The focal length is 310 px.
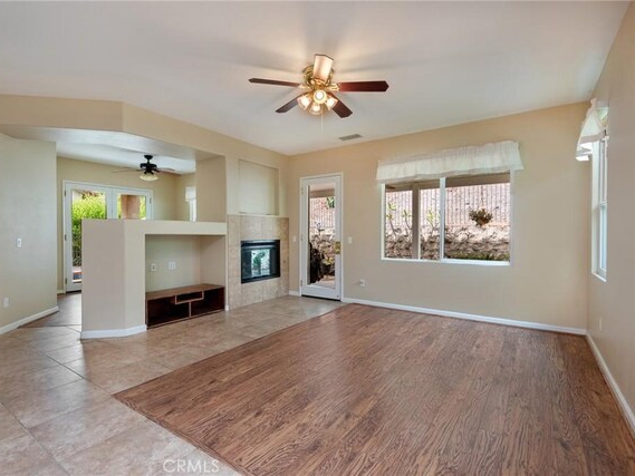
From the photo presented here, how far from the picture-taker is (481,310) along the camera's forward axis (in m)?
4.32

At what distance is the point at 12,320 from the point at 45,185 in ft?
6.29

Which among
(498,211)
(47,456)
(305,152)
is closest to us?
(47,456)

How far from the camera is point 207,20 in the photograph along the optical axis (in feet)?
7.23

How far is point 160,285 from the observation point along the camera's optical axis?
15.3ft

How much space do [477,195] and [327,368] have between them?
3260mm

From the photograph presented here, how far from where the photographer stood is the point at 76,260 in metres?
6.39

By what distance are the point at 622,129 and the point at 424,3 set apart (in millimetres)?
1699

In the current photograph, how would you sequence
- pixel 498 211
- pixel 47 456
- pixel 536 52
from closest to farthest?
pixel 47 456 → pixel 536 52 → pixel 498 211

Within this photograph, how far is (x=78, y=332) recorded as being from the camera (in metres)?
3.74

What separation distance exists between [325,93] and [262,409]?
270 cm

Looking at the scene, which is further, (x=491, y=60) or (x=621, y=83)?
(x=491, y=60)

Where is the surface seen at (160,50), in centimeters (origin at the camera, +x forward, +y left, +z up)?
(256, 134, 159)

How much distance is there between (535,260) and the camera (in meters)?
3.99

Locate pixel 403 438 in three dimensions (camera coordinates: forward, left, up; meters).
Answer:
(1.87, -0.51, -1.21)

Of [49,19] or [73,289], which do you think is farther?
[73,289]

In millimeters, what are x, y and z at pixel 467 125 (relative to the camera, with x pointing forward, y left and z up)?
(4407, -2098, 1588)

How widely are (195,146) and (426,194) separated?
3565 mm

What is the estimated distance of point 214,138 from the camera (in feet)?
15.4

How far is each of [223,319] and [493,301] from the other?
12.4ft

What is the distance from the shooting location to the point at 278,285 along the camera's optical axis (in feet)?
19.6

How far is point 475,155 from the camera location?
4.26 meters

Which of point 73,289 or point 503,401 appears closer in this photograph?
point 503,401
